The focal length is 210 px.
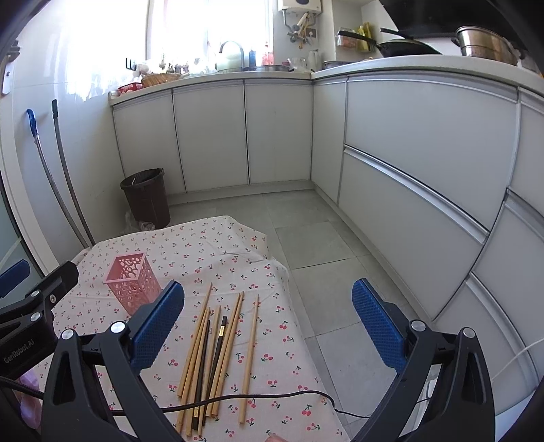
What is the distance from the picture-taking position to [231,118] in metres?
1.05

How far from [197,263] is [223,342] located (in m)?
0.20

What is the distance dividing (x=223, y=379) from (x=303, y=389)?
0.12m

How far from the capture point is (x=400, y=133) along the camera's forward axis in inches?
19.84

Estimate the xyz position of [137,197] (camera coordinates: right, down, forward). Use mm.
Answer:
(-654, -137, 895)

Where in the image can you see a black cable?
[271, 395]

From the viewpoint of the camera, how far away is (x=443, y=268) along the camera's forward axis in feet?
1.34

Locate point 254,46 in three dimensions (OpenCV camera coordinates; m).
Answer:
(-0.110, -1.431, 1.226)

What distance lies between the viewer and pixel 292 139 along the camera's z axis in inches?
46.48

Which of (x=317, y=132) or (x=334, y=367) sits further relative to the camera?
(x=317, y=132)

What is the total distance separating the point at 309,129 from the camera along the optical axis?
116.1 centimetres

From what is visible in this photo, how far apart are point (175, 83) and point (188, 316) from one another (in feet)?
3.69

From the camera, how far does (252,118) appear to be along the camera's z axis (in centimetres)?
107.2

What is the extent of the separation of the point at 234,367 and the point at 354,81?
3.166ft

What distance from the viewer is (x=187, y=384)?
22.3 cm

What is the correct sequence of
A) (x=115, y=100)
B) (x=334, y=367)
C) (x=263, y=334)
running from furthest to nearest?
(x=115, y=100), (x=334, y=367), (x=263, y=334)

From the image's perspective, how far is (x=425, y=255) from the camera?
0.48 meters

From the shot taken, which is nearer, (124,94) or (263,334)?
(263,334)
